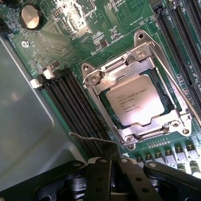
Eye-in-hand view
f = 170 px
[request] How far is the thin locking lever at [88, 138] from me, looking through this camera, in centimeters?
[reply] Around 18.6 cm
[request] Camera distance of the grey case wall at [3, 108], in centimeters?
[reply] Around 14.1 cm
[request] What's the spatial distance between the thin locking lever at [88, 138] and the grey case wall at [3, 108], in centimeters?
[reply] Around 9.1 cm
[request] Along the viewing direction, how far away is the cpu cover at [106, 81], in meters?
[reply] Around 0.149 m
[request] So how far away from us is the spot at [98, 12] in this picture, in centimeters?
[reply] Around 13.7 cm
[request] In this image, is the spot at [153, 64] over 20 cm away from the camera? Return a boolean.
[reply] False
